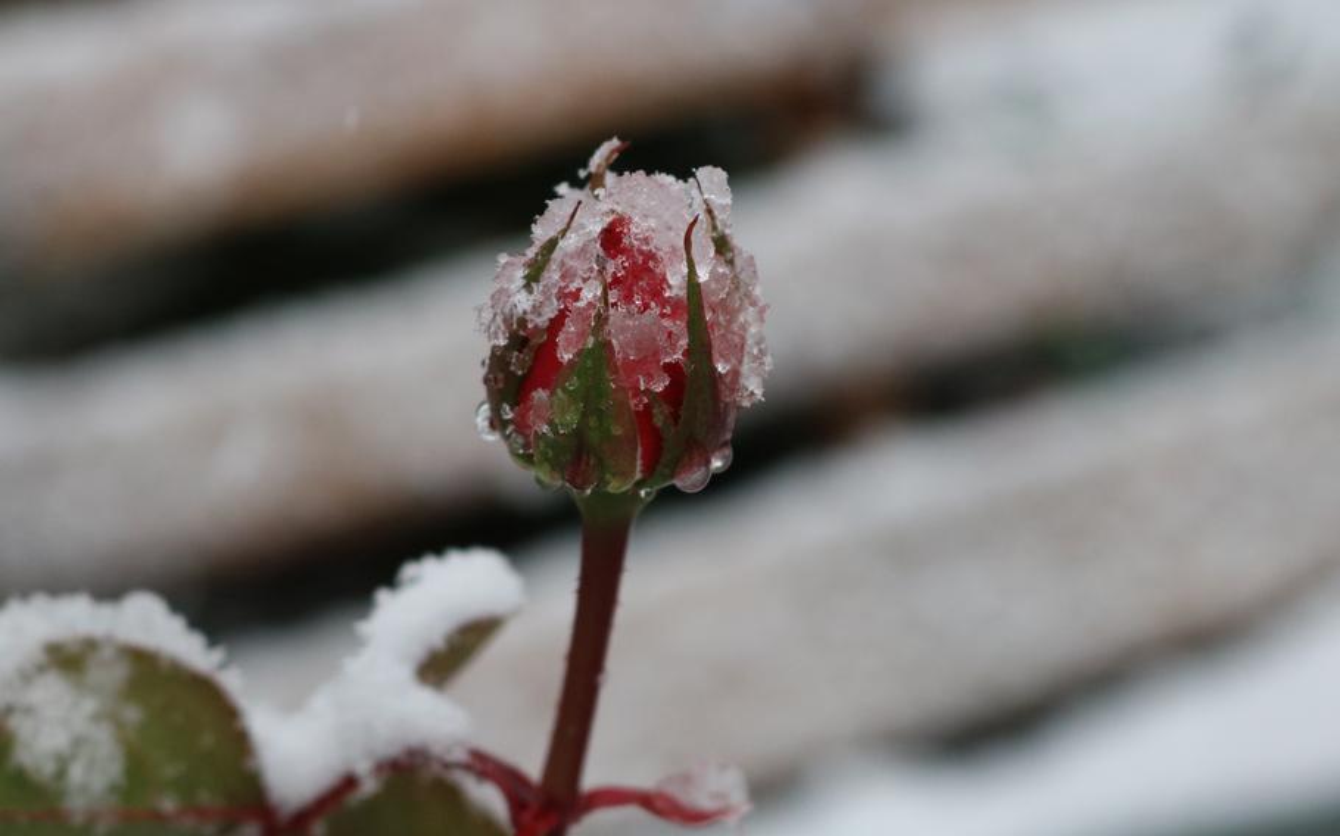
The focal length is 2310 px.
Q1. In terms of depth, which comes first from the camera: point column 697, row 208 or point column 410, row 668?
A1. Point column 697, row 208

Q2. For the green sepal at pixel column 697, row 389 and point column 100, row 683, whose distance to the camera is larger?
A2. Point column 100, row 683

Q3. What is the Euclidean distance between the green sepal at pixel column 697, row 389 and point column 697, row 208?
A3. About 0.5 inches

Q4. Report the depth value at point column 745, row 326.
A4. About 6.1 inches

